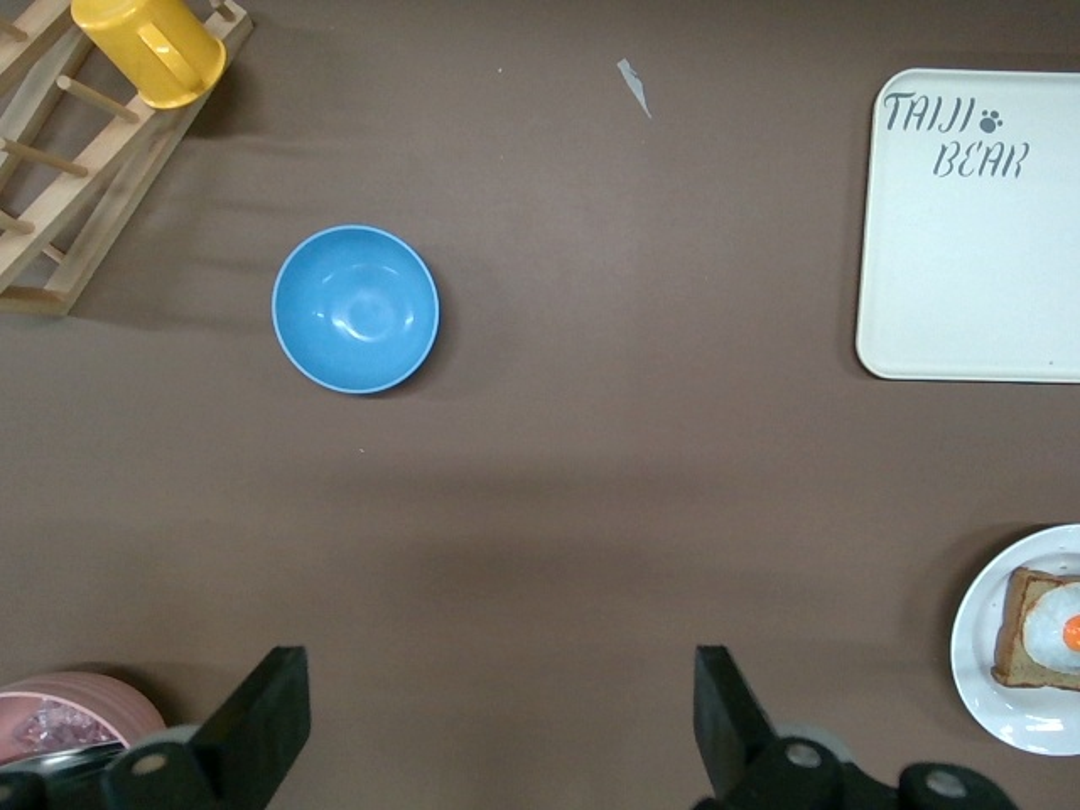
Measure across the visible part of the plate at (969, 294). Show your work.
Real size ≈ 26.5 cm
Edges: (967, 378), (974, 71)
Size in the image = √((974 − 967)² + (378 − 71)²) = 307 px
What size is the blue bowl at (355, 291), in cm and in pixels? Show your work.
Real size ≈ 13.6 cm
Edges: (355, 225), (355, 392)
Size in the image = 392 − 225 = 167 px
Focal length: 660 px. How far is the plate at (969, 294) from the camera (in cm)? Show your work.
Depth = focal length × real size ÷ size in the image = 660 × 26.5 ÷ 307 = 57.0 cm
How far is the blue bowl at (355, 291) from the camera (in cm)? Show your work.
Depth = focal length × real size ÷ size in the image = 660 × 13.6 ÷ 167 = 53.7 cm
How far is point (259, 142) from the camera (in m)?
0.556
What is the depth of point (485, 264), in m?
0.572
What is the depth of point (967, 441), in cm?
59.7
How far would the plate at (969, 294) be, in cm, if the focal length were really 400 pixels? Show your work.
Depth = focal length × real size ÷ size in the image = 400 × 26.5 ÷ 307 = 34.5 cm
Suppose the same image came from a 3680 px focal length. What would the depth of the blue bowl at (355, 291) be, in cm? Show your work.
Depth = focal length × real size ÷ size in the image = 3680 × 13.6 ÷ 167 = 299.7 cm
